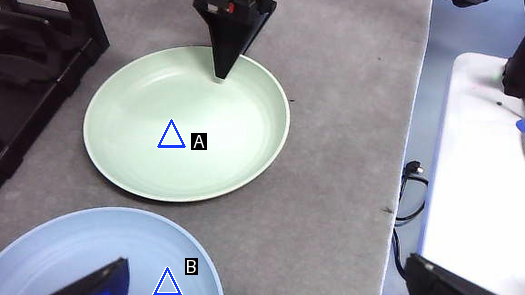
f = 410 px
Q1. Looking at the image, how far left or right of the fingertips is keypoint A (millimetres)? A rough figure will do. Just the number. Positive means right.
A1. -100

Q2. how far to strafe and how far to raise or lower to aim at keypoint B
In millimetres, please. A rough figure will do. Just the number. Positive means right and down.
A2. [-82, +119]

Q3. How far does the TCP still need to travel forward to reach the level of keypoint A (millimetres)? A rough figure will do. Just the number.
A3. 300

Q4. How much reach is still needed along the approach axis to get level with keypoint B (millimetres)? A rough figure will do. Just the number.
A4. 173

